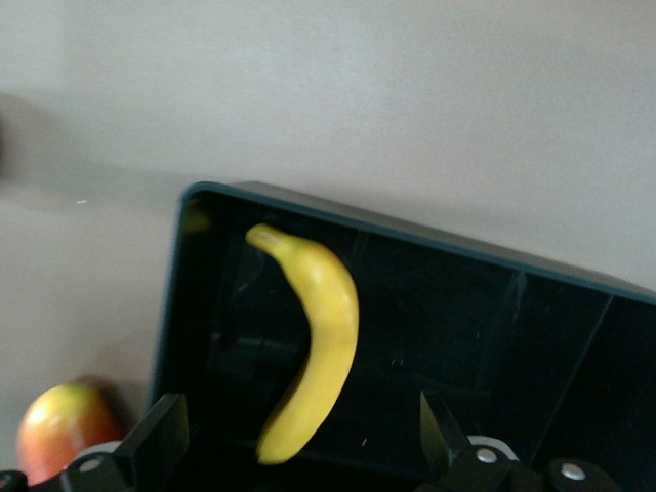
Q: If this image were projected onto a thin translucent screen, which side of the banana at <320, 279> would the apple at <69, 419> seem to be on, left or right, to someone standing behind the screen?
A: Right
Q: If x runs from the photo's left edge rightward, is the apple at <69, 419>'s x minus the banana at <320, 279>'s x negative?
A: Yes
